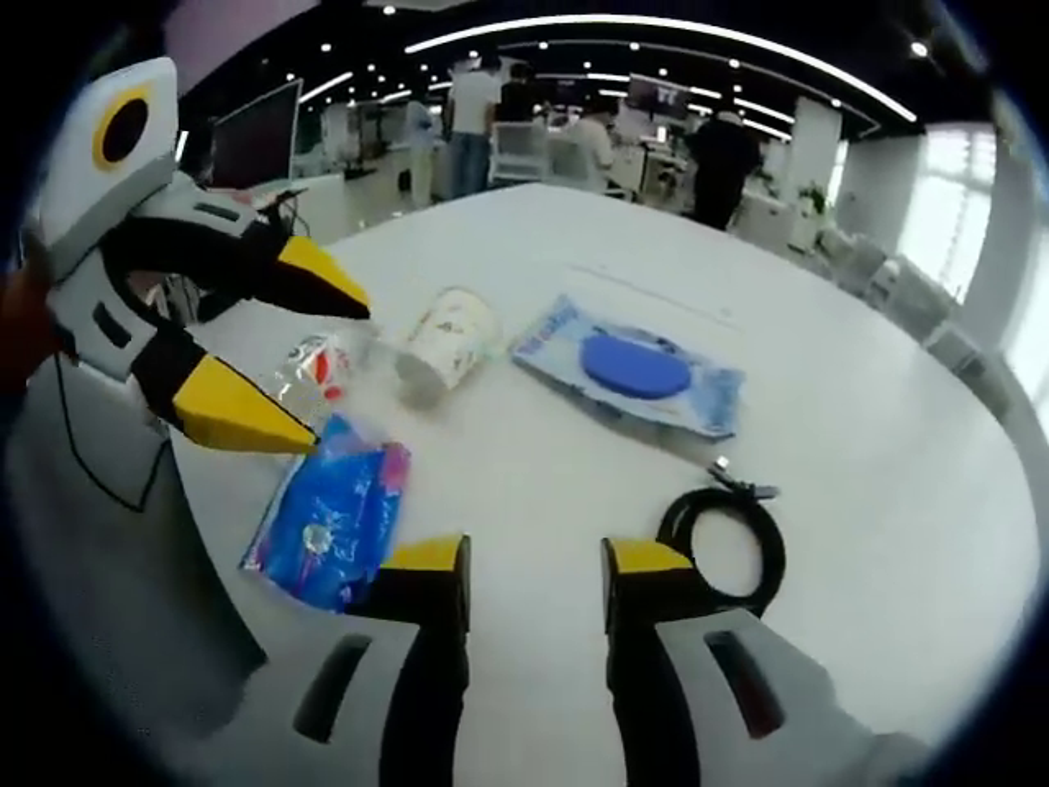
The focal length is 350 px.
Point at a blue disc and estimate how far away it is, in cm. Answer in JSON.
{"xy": [635, 369], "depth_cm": 30.4}
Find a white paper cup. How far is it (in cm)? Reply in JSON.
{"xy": [456, 332], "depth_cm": 27.0}
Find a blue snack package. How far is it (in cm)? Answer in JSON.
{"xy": [322, 540], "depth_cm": 16.9}
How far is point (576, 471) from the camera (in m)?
0.241
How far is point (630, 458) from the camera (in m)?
0.251
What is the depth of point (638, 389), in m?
0.282
